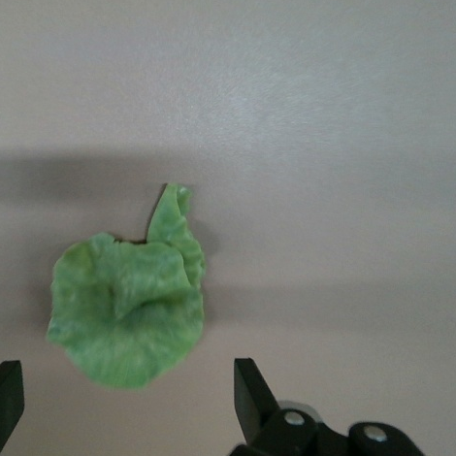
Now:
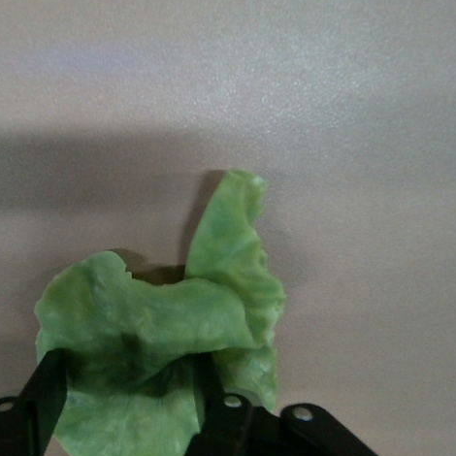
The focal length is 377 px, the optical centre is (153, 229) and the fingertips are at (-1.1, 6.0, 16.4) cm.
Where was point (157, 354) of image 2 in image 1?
[130, 297]
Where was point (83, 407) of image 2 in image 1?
[81, 331]
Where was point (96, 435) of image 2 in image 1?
[86, 346]
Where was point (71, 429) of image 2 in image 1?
[71, 344]
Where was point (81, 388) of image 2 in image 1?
[80, 319]
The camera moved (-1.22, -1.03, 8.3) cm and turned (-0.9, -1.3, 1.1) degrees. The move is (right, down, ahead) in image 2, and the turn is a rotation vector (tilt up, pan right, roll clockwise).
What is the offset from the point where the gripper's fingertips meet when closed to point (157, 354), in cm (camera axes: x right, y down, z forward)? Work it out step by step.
Match in image 1: (130, 297)
Lens distortion: small
With the camera's turn undone = (130, 297) rotated by (0.9, 1.3, -1.1) degrees = (140, 291)
Disparity in y = 291 - 354 = -63 px
Pixels from centre = 291 - 229 = 62 px
Depth = (focal length · move down - pixels from centre · move ahead) / disparity = (377 · (-1.03) - 62 · 8.3) / (-63) = (-388.31 - 514.6) / (-63) = -902.91 / (-63) = 14.3 cm
Right of the camera = (x - centre x) · depth / focal length = (157 - 153) · 14.3 / 377 = 0.2 cm
Down from the camera = (y - centre y) · depth / focal length = (354 - 229) · 14.3 / 377 = 4.7 cm
Offset = (right, down, depth) - fingertips = (0.2, 4.7, 14.3) - (-1.1, 6.0, 16.4) = (1.3, -1.3, -2.1) cm
Between the fingers? maybe
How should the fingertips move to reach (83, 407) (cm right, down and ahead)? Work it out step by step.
Match in image 1: (81, 331)
Lens distortion: small
With the camera's turn undone = (81, 331) rotated by (0.9, 1.3, -1.1) degrees = (92, 326)
Disparity in y = 326 - 407 = -81 px
Pixels from centre = 326 - 229 = 97 px
Depth = (focal length · move down - pixels from centre · move ahead) / disparity = (377 · (-1.03) - 97 · 8.3) / (-81) = (-388.31 - 805.1) / (-81) = -1193.41 / (-81) = 14.7 cm
Right of the camera = (x - centre x) · depth / focal length = (83 - 153) · 14.7 / 377 = -2.7 cm
Down from the camera = (y - centre y) · depth / focal length = (407 - 229) · 14.7 / 377 = 6.9 cm
Offset = (right, down, depth) - fingertips = (-2.7, 6.9, 14.7) - (-1.1, 6.0, 16.4) = (-1.6, 0.9, -1.7) cm
Between the fingers? yes
